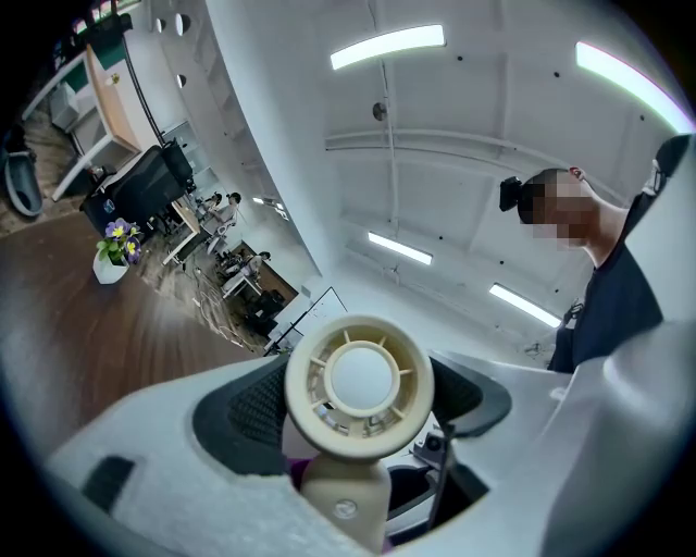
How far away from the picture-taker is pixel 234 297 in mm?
3982

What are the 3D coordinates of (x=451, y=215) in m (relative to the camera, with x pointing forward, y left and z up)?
(2.305, -1.561, 0.939)

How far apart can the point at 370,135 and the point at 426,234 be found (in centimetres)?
197.1

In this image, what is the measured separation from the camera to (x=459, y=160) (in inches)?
64.19

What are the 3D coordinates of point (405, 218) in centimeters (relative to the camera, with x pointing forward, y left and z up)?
(295.0, -97.7, 107.9)

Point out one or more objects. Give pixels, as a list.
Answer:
- small cream hand-held fan (359, 386)

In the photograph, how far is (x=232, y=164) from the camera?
4.490m

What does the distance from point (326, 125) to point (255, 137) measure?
1.422 meters

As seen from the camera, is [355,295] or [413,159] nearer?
[413,159]

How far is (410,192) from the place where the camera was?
99.40 inches

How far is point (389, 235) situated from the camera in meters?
3.260

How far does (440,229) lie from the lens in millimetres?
2584

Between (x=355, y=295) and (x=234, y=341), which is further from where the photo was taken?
(x=355, y=295)

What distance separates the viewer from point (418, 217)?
9.034ft

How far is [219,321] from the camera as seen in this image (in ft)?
7.127

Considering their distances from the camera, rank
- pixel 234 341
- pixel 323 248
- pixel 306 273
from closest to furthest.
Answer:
1. pixel 234 341
2. pixel 323 248
3. pixel 306 273

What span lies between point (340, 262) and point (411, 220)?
2398 millimetres

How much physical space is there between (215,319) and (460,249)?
13.891 feet
